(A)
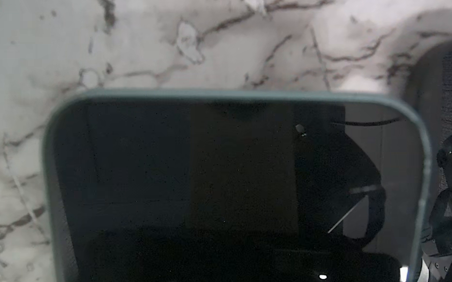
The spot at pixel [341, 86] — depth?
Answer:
8.5 centimeters
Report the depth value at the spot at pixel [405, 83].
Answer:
8.5 centimeters
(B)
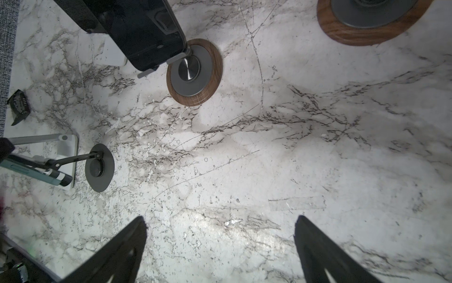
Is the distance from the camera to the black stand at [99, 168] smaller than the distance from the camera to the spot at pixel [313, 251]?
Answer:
no
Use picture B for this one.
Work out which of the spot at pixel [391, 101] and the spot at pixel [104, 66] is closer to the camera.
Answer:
the spot at pixel [391, 101]
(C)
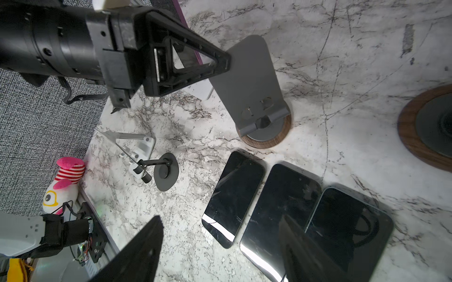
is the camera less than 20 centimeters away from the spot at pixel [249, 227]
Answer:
no
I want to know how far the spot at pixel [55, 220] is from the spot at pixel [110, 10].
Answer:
54.4 centimeters
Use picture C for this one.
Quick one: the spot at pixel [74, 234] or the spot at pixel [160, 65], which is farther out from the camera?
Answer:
the spot at pixel [74, 234]
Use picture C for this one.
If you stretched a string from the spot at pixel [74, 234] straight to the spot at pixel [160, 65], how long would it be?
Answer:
56.7 centimeters
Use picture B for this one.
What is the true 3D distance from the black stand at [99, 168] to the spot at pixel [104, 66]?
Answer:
19.0 centimeters
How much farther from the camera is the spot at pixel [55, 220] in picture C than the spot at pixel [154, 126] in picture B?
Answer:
14.5 centimeters
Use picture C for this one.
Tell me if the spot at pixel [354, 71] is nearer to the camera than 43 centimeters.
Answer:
yes
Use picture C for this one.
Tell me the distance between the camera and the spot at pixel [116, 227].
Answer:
43.8 centimeters
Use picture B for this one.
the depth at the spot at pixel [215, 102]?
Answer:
22.2 centimeters
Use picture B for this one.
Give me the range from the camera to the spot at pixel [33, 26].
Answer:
45.5 centimeters
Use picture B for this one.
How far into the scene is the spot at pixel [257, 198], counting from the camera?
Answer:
19.3 centimeters
